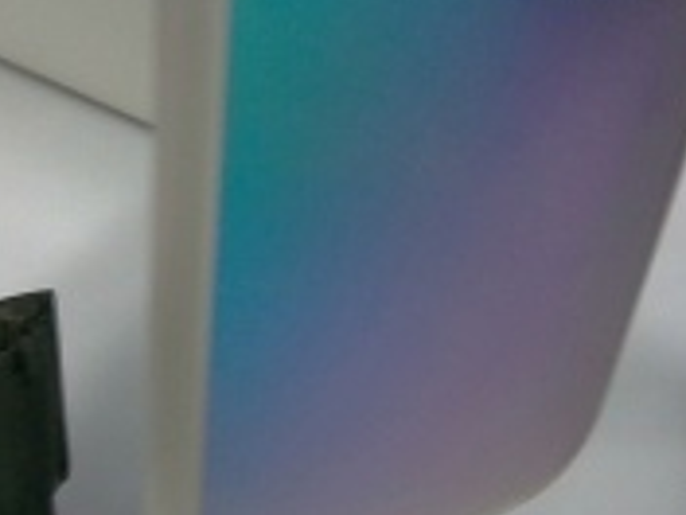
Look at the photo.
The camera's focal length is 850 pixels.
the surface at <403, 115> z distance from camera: 64 mm
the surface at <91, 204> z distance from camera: 306 mm
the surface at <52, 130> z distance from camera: 332 mm
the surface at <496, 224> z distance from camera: 76 mm
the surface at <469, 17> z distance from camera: 64 mm
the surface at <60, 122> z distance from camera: 335 mm
